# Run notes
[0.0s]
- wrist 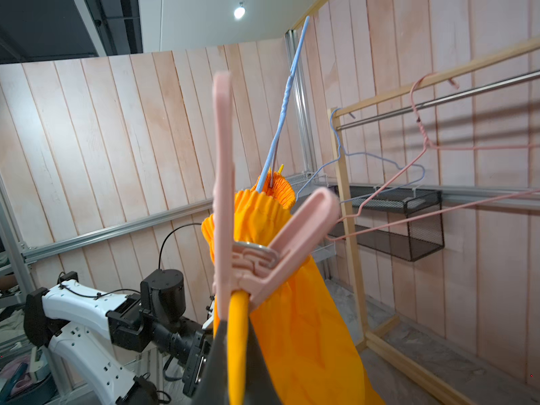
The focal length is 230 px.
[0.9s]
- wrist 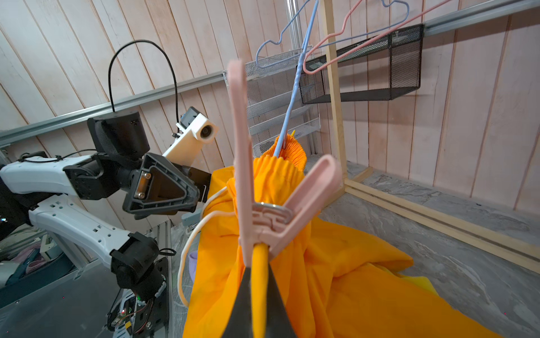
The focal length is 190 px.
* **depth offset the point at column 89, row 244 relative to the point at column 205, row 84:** -11.9 in
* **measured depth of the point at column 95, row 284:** 22.2 in
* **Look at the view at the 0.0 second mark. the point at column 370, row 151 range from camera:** 29.8 in
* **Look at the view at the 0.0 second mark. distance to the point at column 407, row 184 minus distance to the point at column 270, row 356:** 23.0 in
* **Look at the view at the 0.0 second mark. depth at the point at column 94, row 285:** 25.8 in
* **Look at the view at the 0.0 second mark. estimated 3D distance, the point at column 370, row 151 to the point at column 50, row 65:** 38.8 in
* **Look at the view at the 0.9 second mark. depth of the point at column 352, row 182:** 22.6 in
